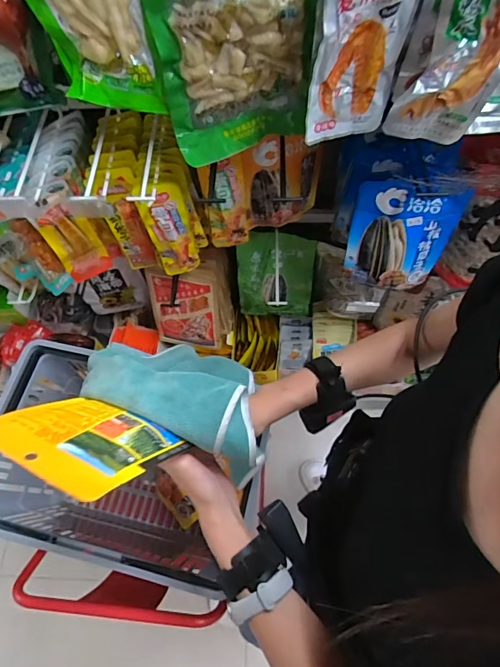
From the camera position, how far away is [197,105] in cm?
50.8

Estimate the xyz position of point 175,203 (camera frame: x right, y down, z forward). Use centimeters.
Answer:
(-11.6, -20.2, 65.1)

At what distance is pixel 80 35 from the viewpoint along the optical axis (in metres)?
0.469

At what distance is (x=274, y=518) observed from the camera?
0.426m

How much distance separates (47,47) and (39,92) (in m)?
0.053

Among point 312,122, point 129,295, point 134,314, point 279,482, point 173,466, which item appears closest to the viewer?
point 173,466

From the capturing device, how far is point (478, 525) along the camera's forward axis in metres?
0.218

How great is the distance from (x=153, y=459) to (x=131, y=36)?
454 millimetres

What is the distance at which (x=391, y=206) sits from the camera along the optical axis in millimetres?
621

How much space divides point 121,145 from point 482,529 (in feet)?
2.206

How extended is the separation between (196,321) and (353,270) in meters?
0.427

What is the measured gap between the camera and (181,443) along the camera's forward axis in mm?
404

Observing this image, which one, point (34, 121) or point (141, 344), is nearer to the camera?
point (34, 121)

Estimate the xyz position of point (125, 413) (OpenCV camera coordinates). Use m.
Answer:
(-0.122, 0.079, 0.410)

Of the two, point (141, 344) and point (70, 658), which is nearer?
point (141, 344)

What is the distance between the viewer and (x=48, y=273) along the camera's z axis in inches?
30.13

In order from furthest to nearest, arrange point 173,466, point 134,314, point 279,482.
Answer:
point 279,482 → point 134,314 → point 173,466

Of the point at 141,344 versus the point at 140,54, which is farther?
the point at 141,344

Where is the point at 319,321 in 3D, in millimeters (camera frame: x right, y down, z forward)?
(200, -36, 1210)

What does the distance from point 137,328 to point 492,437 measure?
39.18 inches

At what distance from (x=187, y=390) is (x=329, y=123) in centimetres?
33.0

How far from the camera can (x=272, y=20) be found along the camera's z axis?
1.422 feet

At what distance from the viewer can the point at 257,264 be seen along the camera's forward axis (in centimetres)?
99.7
